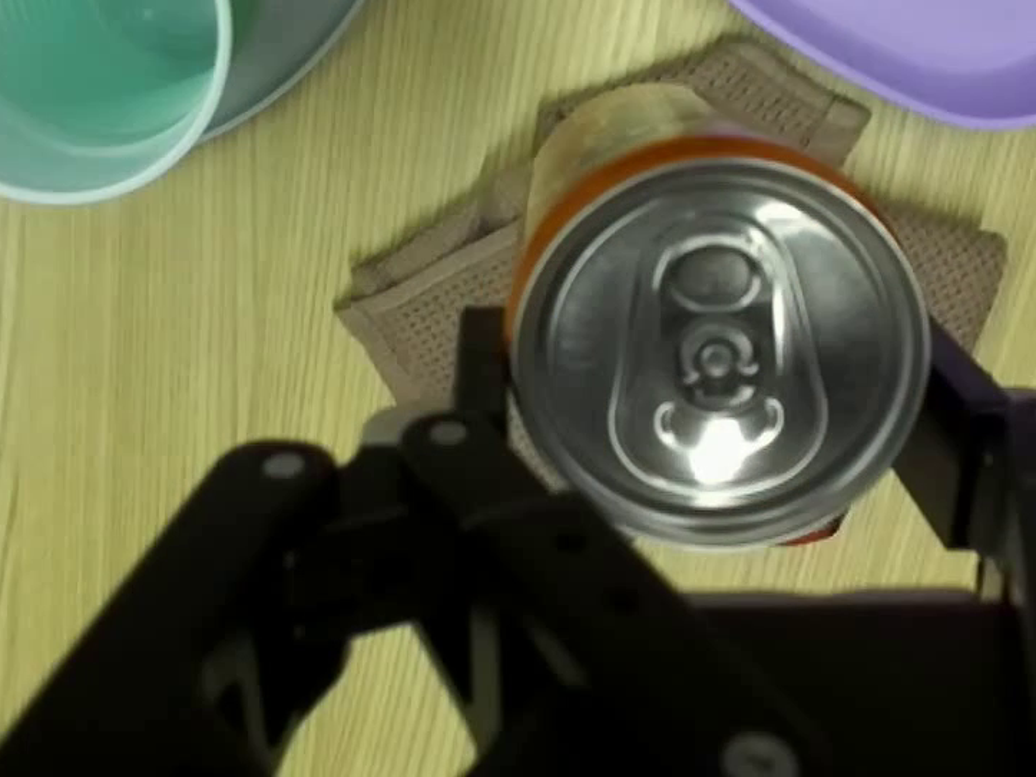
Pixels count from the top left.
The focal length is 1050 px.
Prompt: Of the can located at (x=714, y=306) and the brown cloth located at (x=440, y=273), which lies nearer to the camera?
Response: the can

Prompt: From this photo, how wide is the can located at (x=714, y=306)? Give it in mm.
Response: Something like 56 mm.

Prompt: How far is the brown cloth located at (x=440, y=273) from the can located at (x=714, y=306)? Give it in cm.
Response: Around 25.1 cm.

